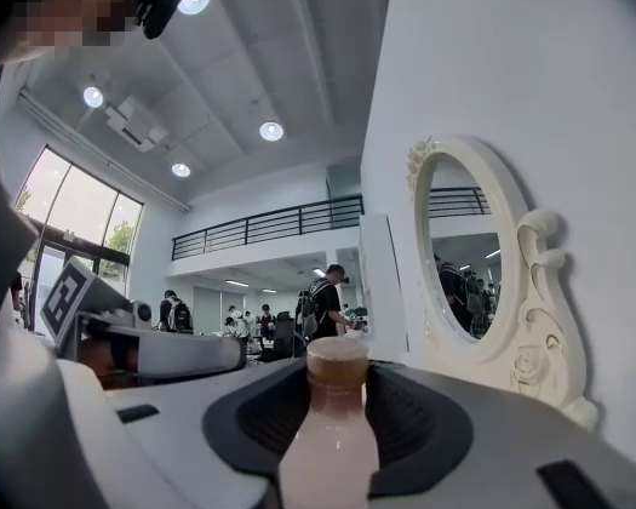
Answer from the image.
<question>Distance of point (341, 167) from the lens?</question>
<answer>Looks like 482.8 cm.</answer>
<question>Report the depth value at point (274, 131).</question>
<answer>I'd say 383.2 cm.</answer>
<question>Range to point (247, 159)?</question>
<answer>Depth: 510.7 cm.</answer>
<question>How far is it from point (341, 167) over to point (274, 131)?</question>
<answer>197.3 cm</answer>
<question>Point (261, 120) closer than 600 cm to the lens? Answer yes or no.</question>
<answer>Yes</answer>
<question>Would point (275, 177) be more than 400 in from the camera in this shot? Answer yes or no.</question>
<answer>No</answer>
